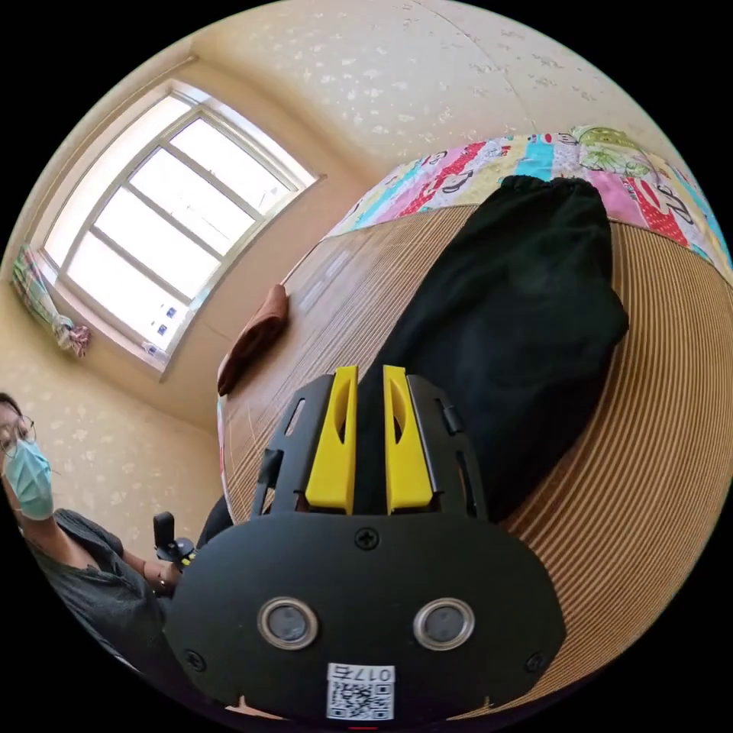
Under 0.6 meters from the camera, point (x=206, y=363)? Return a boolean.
False

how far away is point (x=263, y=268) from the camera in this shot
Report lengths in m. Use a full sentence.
The image puts point (x=263, y=268) at a depth of 1.226 meters.

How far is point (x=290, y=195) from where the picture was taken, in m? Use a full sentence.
The camera is separated from point (x=290, y=195) by 1.186 meters.

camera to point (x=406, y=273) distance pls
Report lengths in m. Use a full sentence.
Seen from the camera, point (x=406, y=273) lies at a depth of 0.378 meters.

